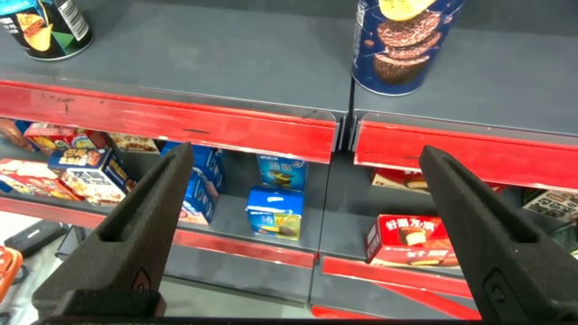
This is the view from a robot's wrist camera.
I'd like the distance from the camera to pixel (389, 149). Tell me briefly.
0.259 m from the camera.
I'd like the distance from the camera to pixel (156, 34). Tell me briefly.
0.321 m from the camera.
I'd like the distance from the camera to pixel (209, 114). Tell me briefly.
0.269 m from the camera.
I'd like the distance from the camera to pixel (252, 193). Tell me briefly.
0.532 m from the camera.
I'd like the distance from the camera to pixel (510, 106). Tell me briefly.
0.246 m from the camera.
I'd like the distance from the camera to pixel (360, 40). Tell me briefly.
0.231 m from the camera.
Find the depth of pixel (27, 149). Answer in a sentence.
It's roughly 0.665 m from the lens.
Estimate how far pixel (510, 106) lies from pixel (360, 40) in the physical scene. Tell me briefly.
Roughly 0.141 m in a straight line.
